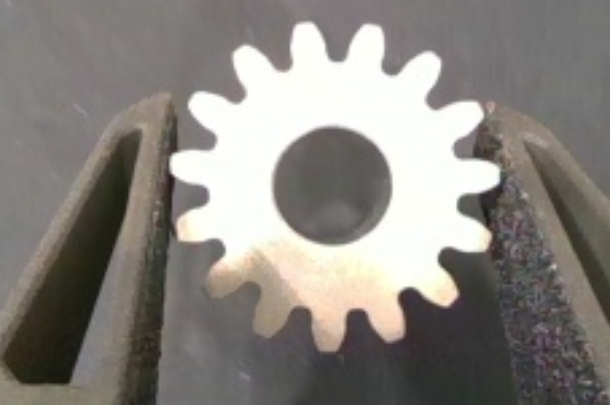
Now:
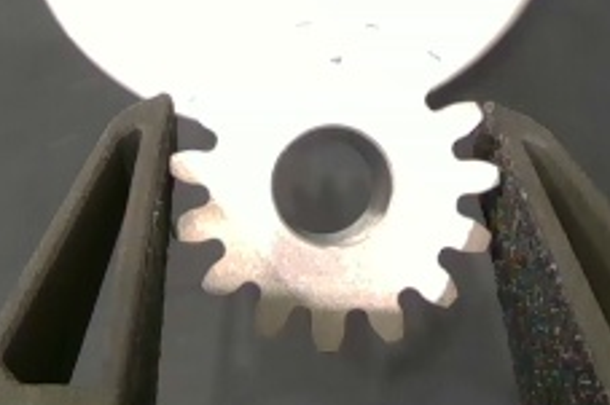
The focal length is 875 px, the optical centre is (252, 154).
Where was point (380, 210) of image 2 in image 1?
moved
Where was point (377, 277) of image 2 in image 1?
moved
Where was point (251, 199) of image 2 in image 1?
moved
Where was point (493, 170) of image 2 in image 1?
on the gripper
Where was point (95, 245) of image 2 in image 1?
on the gripper
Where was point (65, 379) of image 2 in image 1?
on the gripper
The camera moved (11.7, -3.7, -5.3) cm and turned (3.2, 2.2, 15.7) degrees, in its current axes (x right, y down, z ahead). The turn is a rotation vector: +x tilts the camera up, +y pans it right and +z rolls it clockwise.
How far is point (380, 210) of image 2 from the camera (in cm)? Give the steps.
Same point in image 1: it moved, so can't triangulate
Estimated depth ≈ 11.2 cm
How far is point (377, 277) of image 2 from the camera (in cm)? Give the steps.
Same point in image 1: it moved, so can't triangulate
Estimated depth ≈ 10.9 cm
